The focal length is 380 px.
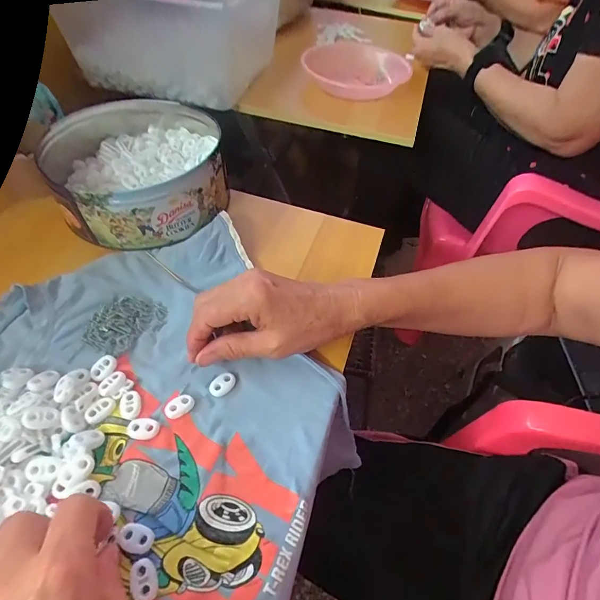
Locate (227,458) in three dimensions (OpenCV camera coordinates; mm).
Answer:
(-53, 117, 276)

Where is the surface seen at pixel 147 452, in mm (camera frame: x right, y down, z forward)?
(-112, 112, 276)

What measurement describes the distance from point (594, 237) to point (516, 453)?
455mm

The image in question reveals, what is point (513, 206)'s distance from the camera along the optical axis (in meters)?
0.593

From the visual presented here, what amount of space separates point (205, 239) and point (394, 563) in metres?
0.389

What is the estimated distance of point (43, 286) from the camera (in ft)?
1.144

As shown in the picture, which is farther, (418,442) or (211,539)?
(418,442)

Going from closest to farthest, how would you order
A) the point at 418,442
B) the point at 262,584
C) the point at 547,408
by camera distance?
the point at 262,584 < the point at 547,408 < the point at 418,442

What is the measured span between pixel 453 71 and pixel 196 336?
0.720 metres

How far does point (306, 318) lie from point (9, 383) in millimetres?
234

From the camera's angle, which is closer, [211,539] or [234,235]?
[211,539]

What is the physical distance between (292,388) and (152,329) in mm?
137

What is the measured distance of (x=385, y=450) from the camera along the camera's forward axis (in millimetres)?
459

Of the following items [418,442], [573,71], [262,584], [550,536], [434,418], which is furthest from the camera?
[434,418]

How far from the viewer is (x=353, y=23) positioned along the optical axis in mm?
1001

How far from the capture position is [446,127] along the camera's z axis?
0.743 meters

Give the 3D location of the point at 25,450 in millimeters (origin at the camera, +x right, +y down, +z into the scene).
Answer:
(-187, 103, 256)

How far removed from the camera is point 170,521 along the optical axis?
24.9 cm

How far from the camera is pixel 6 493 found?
244 millimetres

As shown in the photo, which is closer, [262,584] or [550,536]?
[262,584]

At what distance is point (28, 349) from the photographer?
12.50 inches

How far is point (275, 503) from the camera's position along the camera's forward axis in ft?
0.851

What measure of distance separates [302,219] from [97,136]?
0.286 metres
